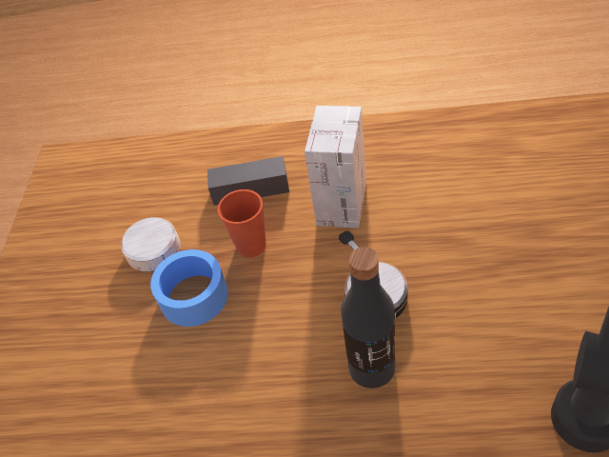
Depth to the box at (337, 166), please. Reply in plain English.
=> Approximately 88.1 centimetres.
Depth to the cup at (247, 230), please. Reply in plain English.
=> Approximately 90.8 centimetres.
Depth to the bottle at (368, 323), please. Reply in plain English.
=> Approximately 69.6 centimetres.
Depth to point (486, 85), please. Reply in plain English.
=> Approximately 258.4 centimetres.
